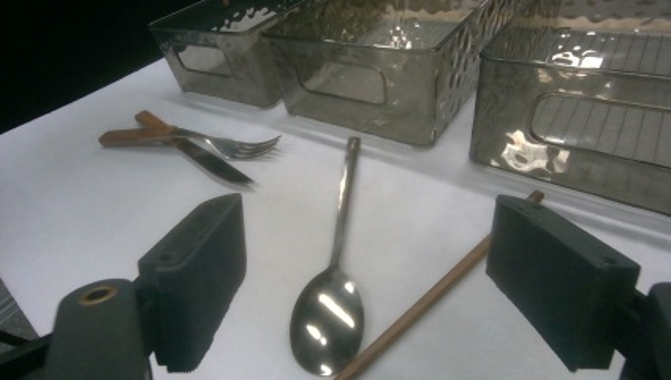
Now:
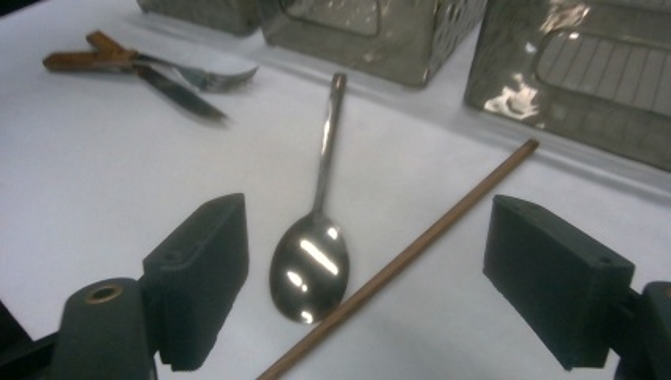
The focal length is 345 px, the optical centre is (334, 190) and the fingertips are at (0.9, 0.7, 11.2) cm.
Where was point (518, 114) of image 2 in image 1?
[522, 168]
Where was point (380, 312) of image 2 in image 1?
[395, 364]
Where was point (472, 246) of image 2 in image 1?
[483, 297]
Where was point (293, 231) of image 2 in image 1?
[312, 286]
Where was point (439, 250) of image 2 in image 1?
[450, 302]
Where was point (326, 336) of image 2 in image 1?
out of view
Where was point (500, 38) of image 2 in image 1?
[497, 101]
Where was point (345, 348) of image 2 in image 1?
out of view
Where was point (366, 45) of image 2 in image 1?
[376, 111]
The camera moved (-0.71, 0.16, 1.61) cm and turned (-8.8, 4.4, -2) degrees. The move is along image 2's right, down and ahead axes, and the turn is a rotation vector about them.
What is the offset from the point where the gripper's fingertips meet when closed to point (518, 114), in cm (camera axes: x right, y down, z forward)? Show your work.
Match in image 1: (522, 168)
Lens distortion: small
Without the rotation = (522, 168) rotated by (8.8, -4.4, 2) degrees = (494, 122)
Disparity in x = 494 - 518 = -24 px
Pixels from centre = 494 - 334 = 160 px
Depth = (focal length × move right - pixels from centre × move ahead) / disparity = (345 × (-0.71) - 160 × 1.61) / (-24) = (-244.95 - 257.6) / (-24) = -502.55 / (-24) = 20.9 cm
Right of the camera = (x - centre x) × depth / focal length = (518 - 334) × 20.9 / 345 = 11.1 cm
Down from the camera = (y - centre y) × depth / focal length = (114 - 190) × 20.9 / 345 = -4.6 cm
Offset = (right, down, depth) - fingertips = (11.1, -4.6, 20.9) - (0.9, 0.7, 11.2) = (10.2, -5.3, 9.7) cm
Between the fingers? no
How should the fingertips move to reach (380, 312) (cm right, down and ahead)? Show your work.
Match in image 1: (395, 364)
Lens distortion: small
Without the rotation = (395, 364) rotated by (8.8, -4.4, 2) degrees = (360, 302)
Disparity in x = 360 - 380 = -20 px
Pixels from centre = 360 - 334 = 26 px
Depth = (focal length × move right - pixels from centre × move ahead) / disparity = (345 × (-0.71) - 26 × 1.61) / (-20) = (-244.95 - 41.86) / (-20) = -286.81 / (-20) = 14.3 cm
Right of the camera = (x - centre x) × depth / focal length = (380 - 334) × 14.3 / 345 = 1.9 cm
Down from the camera = (y - centre y) × depth / focal length = (312 - 190) × 14.3 / 345 = 5.1 cm
Offset = (right, down, depth) - fingertips = (1.9, 5.1, 14.3) - (0.9, 0.7, 11.2) = (1.0, 4.4, 3.1) cm
Between the fingers? no
